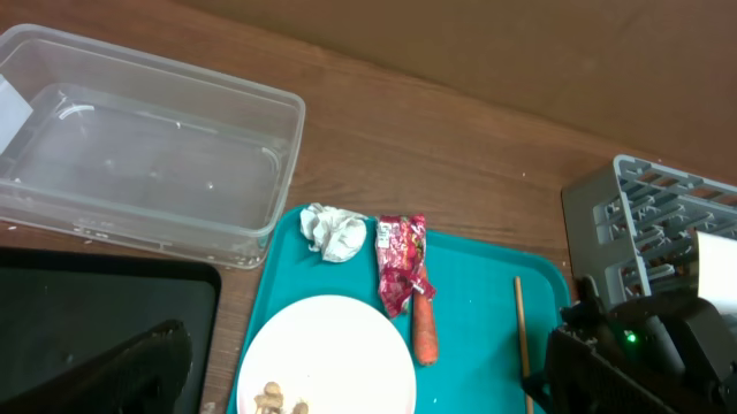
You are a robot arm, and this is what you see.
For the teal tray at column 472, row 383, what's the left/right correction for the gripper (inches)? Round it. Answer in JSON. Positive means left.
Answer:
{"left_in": -5}
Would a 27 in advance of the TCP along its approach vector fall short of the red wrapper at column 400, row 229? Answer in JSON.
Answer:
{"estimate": false}
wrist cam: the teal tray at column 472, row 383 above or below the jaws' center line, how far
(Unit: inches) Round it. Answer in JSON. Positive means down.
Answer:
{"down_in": 12}
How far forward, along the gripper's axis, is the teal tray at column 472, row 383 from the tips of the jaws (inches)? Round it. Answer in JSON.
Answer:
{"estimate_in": 9}
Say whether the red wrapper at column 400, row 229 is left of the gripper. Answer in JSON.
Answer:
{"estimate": false}
